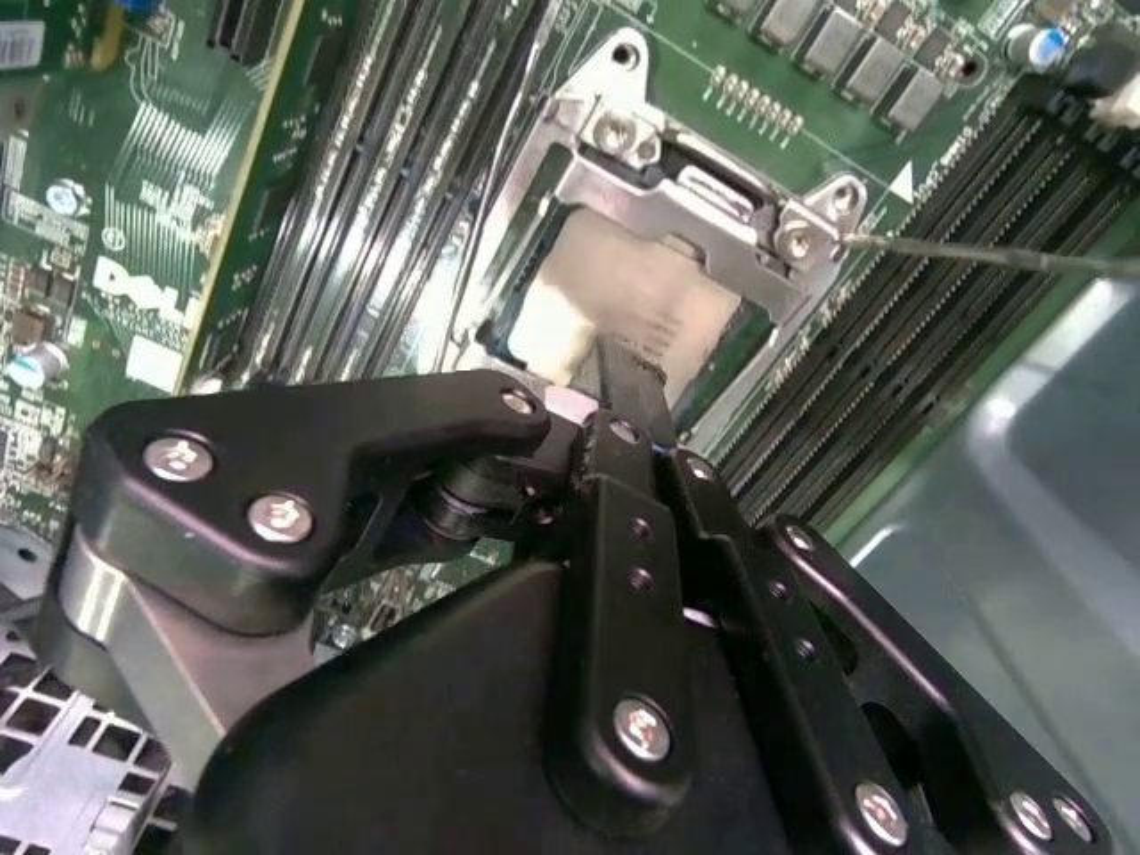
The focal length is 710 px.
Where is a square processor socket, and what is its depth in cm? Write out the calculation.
Location: (615, 284)
Opposite edges: (532, 281), (712, 351)
Apparent span = sqrt((712 - 532)^2 + (351 - 281)^2) = 193 px
Actual span: about 4.5 cm
Distance from the camera = focal length * actual span / apparent span = 710 * 4.5 / 193 = 16.6 cm
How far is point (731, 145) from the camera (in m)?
0.15
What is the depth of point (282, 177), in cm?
13.9
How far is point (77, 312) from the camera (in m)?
0.17
